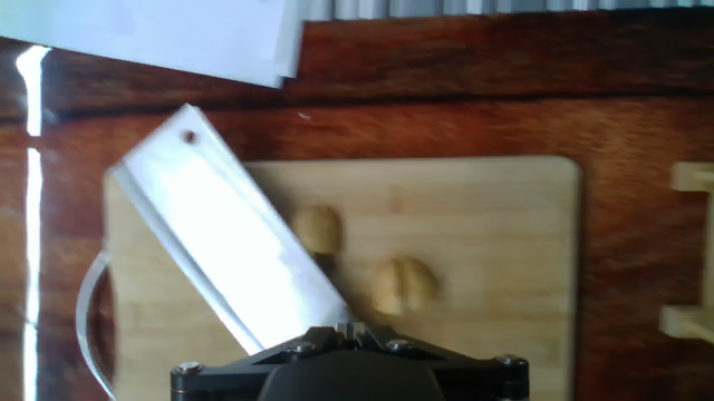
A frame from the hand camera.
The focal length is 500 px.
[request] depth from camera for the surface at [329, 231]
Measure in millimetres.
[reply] Roughly 357 millimetres from the viewpoint.
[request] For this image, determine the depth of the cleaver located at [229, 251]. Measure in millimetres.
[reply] Around 350 millimetres.
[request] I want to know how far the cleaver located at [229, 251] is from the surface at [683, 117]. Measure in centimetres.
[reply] I get 35.0 centimetres.
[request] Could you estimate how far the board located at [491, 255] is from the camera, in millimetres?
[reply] That's 366 millimetres.
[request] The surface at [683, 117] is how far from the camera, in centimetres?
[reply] Its depth is about 38.1 centimetres.
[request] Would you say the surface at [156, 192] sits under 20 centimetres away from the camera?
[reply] No.
